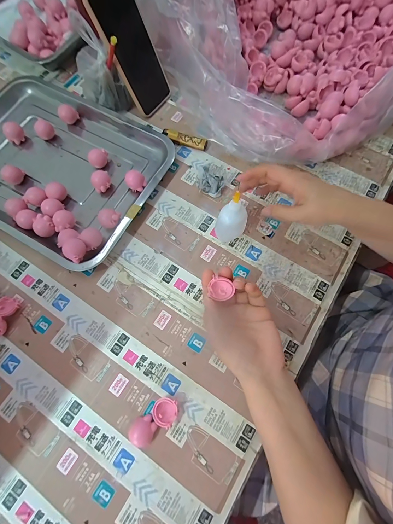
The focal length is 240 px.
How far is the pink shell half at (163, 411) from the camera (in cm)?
28.6
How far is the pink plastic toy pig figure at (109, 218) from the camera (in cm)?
36.2
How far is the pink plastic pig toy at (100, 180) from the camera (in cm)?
38.4
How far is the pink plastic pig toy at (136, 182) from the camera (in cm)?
38.5
